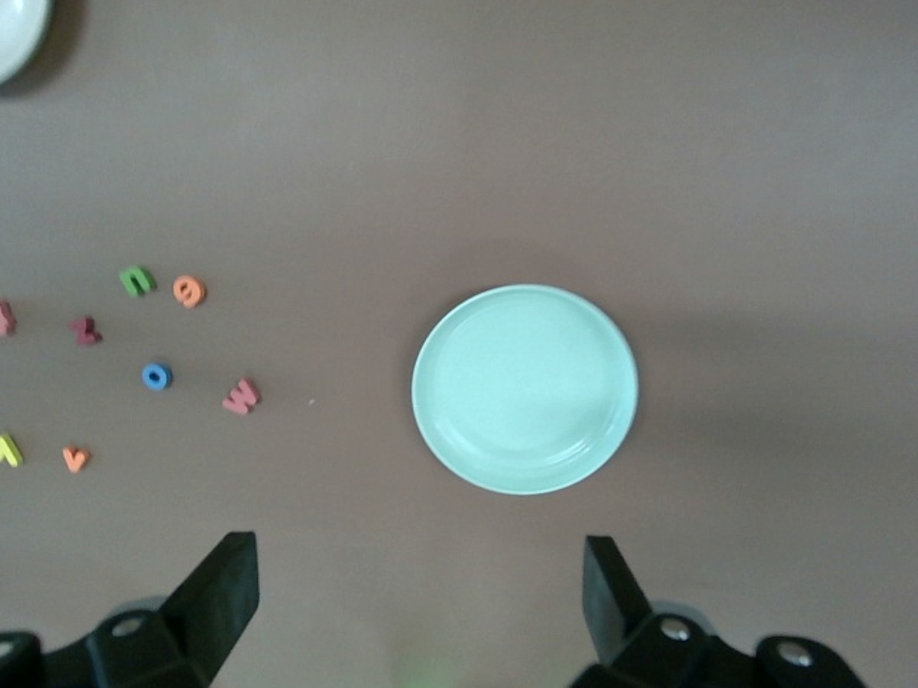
The pale mint-green round plate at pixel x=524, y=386 is to the right of the end effector, true? Return a boolean. -> true
How much farther forward along the tool axis is the pale mint-green round plate than the fingertips in cm? Just the number. -> 34.7
